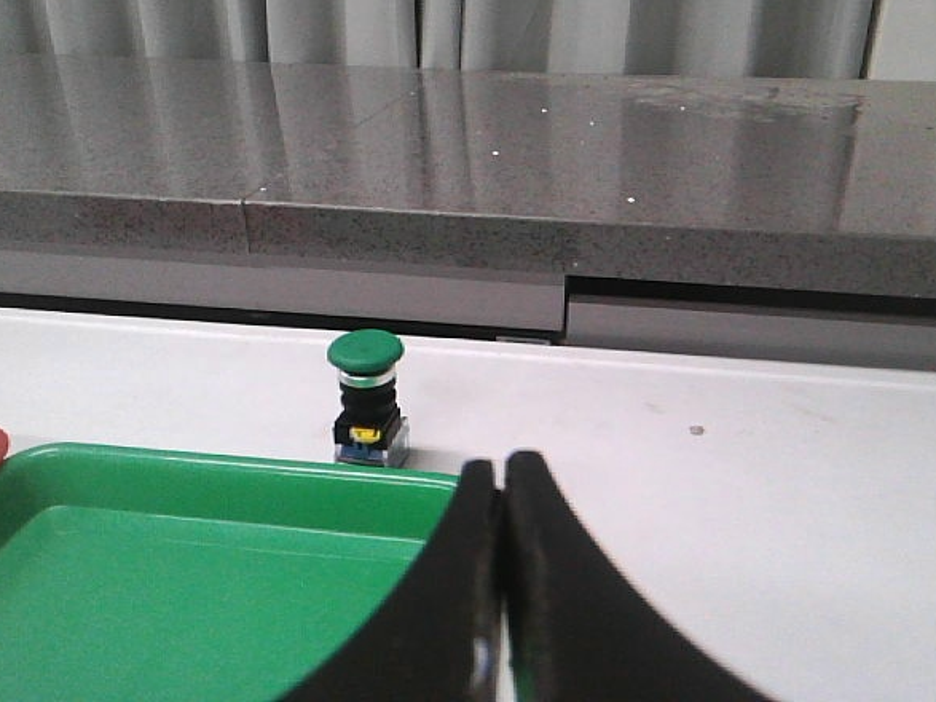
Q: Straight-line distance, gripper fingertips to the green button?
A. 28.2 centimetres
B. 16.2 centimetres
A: A
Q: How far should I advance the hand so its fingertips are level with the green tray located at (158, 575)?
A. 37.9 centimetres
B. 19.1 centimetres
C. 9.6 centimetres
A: B
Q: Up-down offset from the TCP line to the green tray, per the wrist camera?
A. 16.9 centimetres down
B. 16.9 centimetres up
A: A
